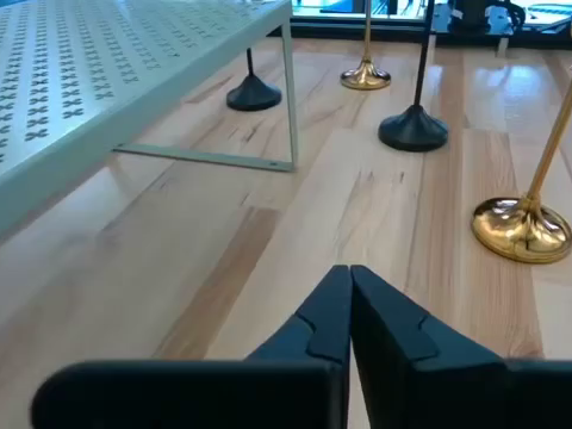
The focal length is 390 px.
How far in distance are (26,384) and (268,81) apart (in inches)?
17.69

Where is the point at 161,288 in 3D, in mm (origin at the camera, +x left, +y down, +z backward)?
(83, 50, -267)

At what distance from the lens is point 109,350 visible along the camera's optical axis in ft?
0.765

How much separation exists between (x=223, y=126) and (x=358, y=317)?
394 millimetres

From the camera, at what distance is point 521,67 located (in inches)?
20.83

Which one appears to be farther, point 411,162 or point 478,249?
point 411,162

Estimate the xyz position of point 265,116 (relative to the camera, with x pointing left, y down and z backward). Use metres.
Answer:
(0.024, -0.117, -0.464)

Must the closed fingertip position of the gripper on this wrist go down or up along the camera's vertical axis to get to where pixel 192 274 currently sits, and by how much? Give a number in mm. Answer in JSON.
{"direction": "down", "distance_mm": 22}

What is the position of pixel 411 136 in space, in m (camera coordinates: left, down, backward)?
(-0.125, -0.077, -0.375)

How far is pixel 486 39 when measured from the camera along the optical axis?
60.1cm

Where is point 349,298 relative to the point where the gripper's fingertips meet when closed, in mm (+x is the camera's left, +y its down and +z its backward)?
(5, -2, 26)

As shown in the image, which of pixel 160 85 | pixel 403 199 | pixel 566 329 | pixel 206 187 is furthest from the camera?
pixel 206 187

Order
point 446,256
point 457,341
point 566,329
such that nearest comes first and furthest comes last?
point 457,341, point 566,329, point 446,256

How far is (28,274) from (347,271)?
27.9 cm

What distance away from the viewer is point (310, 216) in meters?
0.313

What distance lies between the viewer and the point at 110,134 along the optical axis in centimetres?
14.3

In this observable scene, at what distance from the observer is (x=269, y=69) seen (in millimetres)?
590

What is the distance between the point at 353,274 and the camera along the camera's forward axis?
97 millimetres

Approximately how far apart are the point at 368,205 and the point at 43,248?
10.15 inches

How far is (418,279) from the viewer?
251 mm

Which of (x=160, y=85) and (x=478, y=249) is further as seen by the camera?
(x=478, y=249)

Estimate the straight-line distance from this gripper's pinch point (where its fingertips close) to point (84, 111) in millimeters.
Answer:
115

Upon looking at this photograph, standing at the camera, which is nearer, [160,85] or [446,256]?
[160,85]

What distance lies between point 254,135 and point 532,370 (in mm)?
412

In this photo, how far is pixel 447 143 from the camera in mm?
382

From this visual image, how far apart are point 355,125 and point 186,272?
9.98 inches

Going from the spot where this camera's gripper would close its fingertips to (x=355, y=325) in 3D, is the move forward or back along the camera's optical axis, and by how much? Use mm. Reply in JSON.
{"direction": "back", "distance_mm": 21}
